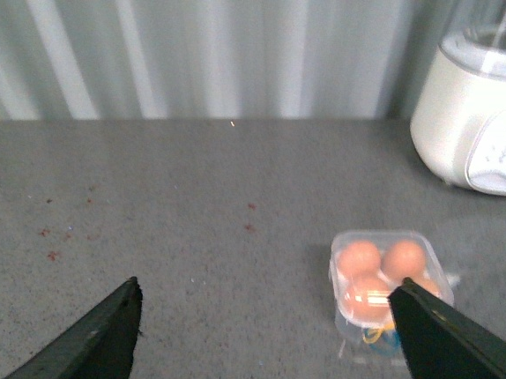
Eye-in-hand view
Across, is the egg @ (360, 257) bigger than 0.03 m?
A: No B: Yes
-> B
